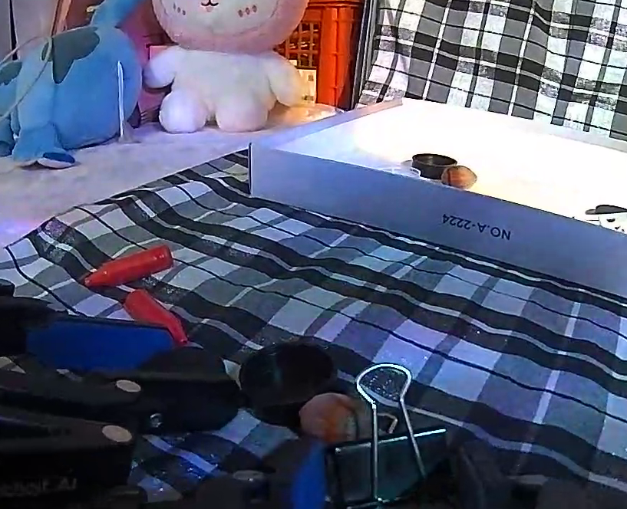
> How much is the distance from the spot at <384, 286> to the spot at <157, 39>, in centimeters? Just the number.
49
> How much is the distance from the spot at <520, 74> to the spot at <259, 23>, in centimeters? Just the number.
25
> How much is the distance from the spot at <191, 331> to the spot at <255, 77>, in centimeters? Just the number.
40
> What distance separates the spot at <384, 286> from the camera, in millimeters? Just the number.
259
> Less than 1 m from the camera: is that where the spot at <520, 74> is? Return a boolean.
True
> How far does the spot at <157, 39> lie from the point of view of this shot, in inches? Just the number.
24
